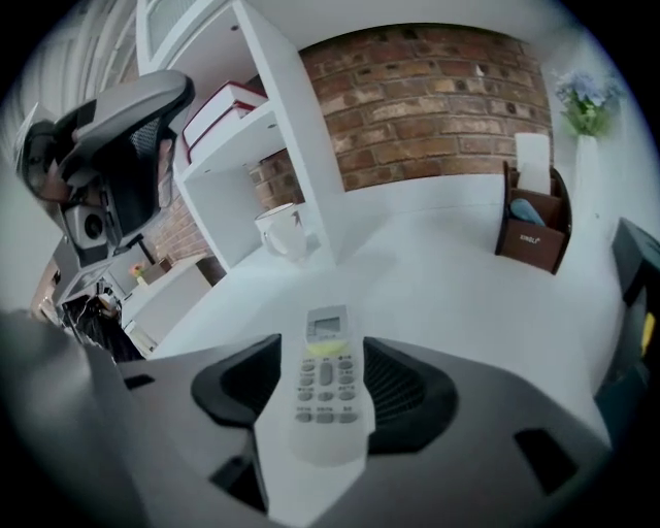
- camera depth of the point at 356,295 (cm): 19.3
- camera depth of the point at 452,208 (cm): 31.8
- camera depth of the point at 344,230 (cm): 34.7
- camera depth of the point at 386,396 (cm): 6.3
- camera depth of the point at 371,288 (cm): 19.5
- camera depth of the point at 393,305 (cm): 16.3
